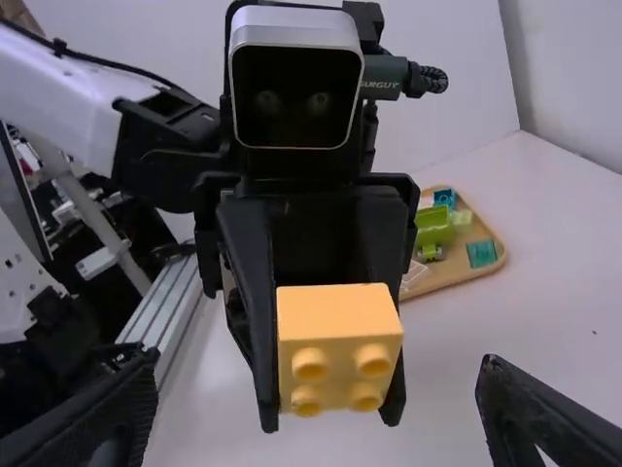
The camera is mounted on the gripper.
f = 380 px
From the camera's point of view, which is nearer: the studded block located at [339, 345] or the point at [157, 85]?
studded block located at [339, 345]
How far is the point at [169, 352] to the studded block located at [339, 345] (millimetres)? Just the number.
532
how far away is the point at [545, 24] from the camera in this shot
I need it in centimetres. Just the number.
61.0
